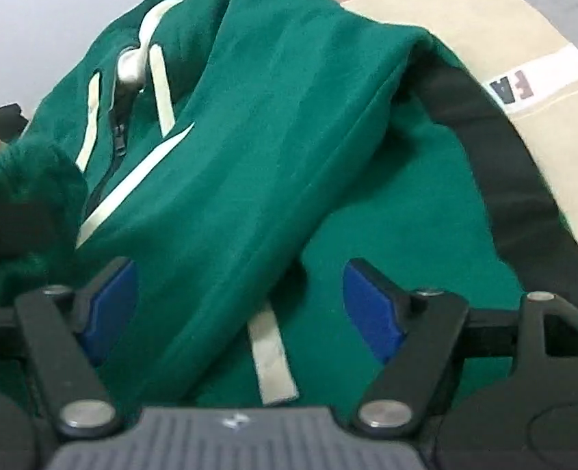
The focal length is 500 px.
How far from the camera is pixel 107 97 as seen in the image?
49.6 centimetres

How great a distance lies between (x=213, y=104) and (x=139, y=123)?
104 millimetres

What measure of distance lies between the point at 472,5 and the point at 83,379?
1.209ft

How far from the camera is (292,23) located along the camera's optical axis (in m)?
0.340

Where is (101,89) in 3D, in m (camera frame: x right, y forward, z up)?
(-0.205, 0.516, 0.156)

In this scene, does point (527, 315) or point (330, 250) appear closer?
point (527, 315)

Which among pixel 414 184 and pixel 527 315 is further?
pixel 414 184

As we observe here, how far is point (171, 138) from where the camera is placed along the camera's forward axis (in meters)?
0.376

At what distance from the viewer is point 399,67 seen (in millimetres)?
240

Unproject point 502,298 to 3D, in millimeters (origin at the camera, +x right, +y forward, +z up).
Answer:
(75, 169, -24)

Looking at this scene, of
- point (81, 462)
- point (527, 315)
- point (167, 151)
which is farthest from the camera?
point (167, 151)

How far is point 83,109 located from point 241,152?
337 mm

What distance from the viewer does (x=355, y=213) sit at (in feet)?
0.710

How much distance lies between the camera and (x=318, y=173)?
0.721 feet

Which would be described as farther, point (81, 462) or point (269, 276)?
point (269, 276)

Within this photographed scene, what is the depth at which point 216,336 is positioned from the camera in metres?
0.207

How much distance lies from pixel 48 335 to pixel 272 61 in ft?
0.995

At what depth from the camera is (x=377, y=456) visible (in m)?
0.056

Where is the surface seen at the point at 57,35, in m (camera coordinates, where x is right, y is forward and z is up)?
(-0.779, 1.501, 0.658)

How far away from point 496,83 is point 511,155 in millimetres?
79

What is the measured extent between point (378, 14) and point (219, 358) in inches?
12.59

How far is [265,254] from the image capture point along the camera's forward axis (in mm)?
211

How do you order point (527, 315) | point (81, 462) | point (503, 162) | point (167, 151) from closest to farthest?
point (81, 462) < point (527, 315) < point (503, 162) < point (167, 151)
